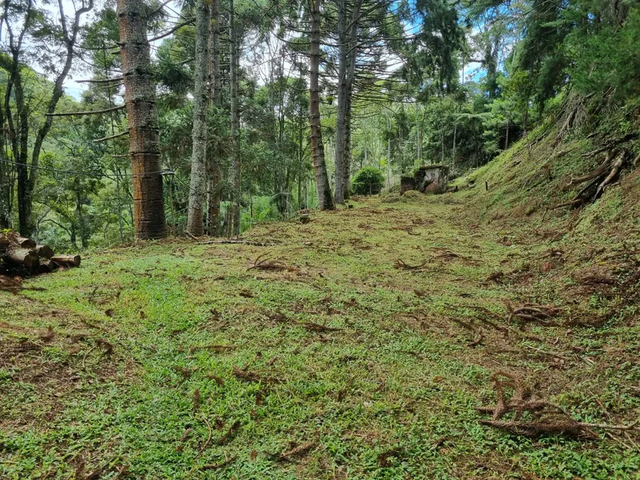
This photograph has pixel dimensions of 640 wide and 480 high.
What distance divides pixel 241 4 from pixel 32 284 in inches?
424

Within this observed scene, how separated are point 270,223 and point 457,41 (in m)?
7.67

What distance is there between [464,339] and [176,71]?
34.8 feet

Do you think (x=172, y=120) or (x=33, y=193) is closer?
(x=172, y=120)

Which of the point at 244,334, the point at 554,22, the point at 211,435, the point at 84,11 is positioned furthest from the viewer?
the point at 84,11

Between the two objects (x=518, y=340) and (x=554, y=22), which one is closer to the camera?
(x=518, y=340)

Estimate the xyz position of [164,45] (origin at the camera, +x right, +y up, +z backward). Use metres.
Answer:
(-5.30, 6.62, -11.60)

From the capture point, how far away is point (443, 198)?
470 inches

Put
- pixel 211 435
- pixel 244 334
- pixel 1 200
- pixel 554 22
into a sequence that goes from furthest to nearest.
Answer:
1. pixel 1 200
2. pixel 554 22
3. pixel 244 334
4. pixel 211 435

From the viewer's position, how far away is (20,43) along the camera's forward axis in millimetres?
9922

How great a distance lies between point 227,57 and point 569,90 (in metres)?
11.1

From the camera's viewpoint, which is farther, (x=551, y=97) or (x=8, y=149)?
(x=8, y=149)

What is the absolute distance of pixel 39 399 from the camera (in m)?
1.58

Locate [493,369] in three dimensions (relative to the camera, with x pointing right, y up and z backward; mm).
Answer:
(1053, -785, -2072)

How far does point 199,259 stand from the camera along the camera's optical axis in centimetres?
424

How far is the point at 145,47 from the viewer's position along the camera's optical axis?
4855mm

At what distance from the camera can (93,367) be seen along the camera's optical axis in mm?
1877

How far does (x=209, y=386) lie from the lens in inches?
71.9

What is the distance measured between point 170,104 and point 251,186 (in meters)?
3.48

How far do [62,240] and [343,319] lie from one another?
768 inches

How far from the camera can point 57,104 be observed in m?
13.0

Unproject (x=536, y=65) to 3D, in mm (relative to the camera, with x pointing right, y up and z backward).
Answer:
(4877, 3916, -7672)

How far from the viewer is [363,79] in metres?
12.8
